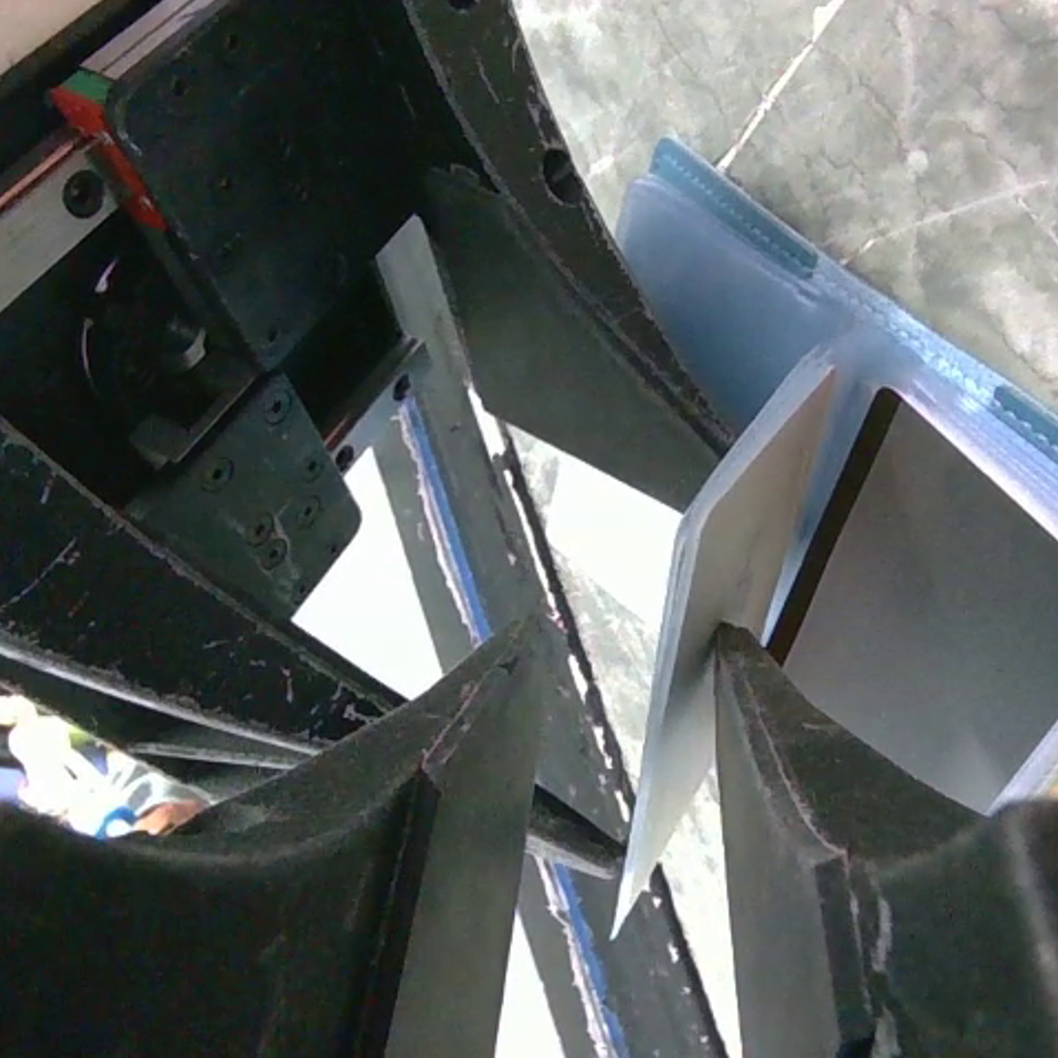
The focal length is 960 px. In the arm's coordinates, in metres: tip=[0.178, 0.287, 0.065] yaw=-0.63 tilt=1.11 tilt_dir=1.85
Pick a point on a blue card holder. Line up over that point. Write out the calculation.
Blue card holder: at (749, 297)
Going straight down, the gripper lands at: (623, 643)
Offset right in the picture ≈ -0.032 m (measured parallel to the ground, though from here the point appears right of the landing spot)
Offset up in the picture ≈ 0.050 m
Picture right, in the arm's axes = (cos(yaw), sin(yaw)) = (cos(-0.63), sin(-0.63)) = (0.808, -0.589)
Picture up, in the arm's axes = (-sin(yaw), cos(yaw)) = (0.589, 0.808)
Move = offset right · picture right + offset up · picture up = -0.032 · (0.808, -0.589) + 0.050 · (0.589, 0.808) = (0.004, 0.059) m
New position = tip + move = (0.178, 0.287) + (0.004, 0.059) = (0.182, 0.346) m
Length of the move = √(0.004² + 0.059²) = 0.059 m
Lined up already (within 0.02 m)? 0.059 ≥ 0.02, so no
